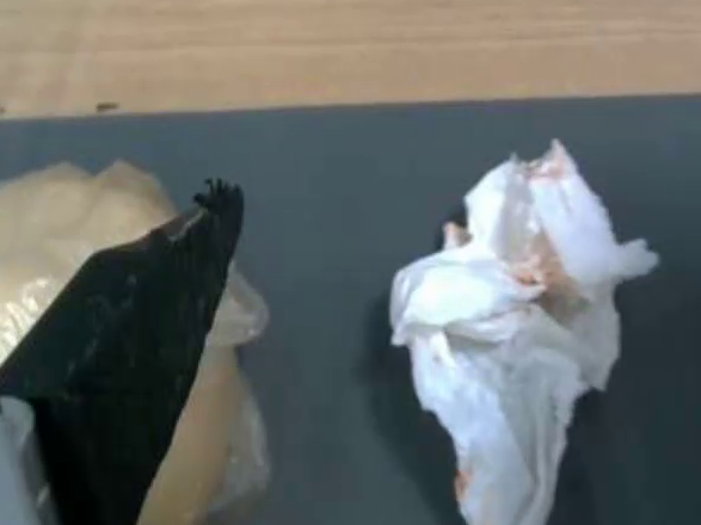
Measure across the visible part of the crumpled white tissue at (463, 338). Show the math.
Real size ≈ 5.4 cm
Endpoints: (390, 310), (591, 389)
Size in pixels = √((591 - 390)² + (389 - 310)²) = 216 px
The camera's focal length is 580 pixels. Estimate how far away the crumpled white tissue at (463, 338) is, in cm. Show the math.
Depth = focal length × real size / size in pixels = 580 × 5.4 / 216 = 14.5 cm
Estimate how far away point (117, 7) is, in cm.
23.6
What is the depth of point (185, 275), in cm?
10.0
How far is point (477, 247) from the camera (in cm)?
16.0
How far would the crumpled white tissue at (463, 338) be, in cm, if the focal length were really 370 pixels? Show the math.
Depth = focal length × real size / size in pixels = 370 × 5.4 / 216 = 9.3 cm
